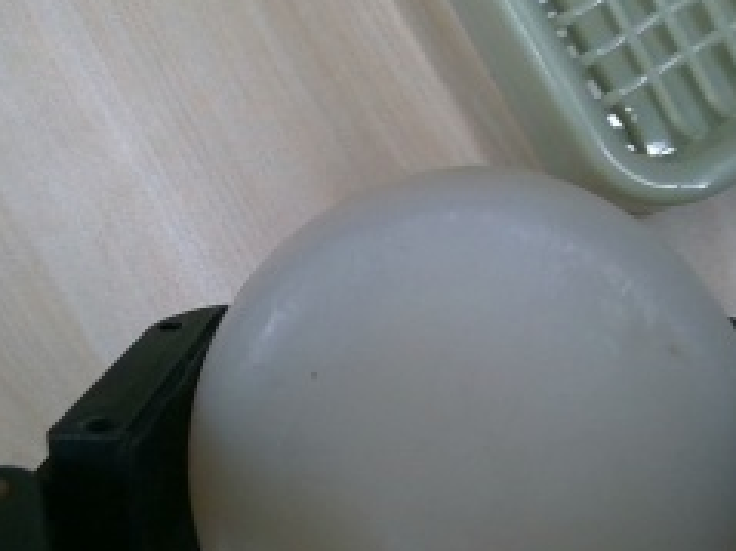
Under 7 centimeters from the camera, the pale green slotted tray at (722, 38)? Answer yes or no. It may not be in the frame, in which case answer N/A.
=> No
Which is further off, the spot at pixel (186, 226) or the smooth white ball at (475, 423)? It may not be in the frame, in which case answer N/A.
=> The spot at pixel (186, 226)
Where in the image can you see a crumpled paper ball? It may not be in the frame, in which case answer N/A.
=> N/A
